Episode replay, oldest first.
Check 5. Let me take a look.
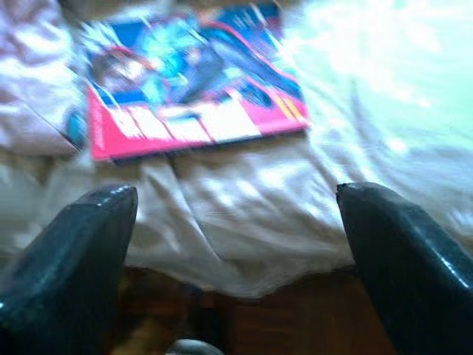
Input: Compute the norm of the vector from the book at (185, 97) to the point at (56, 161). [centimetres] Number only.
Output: 14.6
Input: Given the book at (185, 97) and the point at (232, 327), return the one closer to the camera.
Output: book at (185, 97)
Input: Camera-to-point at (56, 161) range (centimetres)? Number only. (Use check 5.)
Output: 29.7
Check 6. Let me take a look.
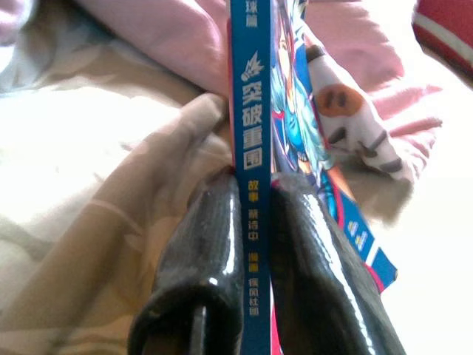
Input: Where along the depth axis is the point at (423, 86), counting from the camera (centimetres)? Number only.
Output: 28.9
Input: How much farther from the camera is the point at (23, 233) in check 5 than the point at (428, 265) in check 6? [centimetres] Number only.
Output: 6.4
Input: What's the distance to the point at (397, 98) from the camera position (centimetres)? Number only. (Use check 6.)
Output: 27.6
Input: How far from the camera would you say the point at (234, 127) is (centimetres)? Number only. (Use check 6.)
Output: 7.7
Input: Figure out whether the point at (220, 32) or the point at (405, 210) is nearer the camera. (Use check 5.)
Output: point at (405, 210)
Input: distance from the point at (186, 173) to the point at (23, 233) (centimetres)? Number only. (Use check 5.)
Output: 18.2
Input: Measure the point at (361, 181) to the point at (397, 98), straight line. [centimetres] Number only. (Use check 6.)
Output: 9.5
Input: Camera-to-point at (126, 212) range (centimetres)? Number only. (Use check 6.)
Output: 11.8
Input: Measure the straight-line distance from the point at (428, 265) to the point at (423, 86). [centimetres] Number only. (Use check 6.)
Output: 17.2
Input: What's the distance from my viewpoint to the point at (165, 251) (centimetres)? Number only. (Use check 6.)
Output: 6.2
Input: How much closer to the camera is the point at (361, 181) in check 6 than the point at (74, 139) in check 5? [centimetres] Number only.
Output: 4.1
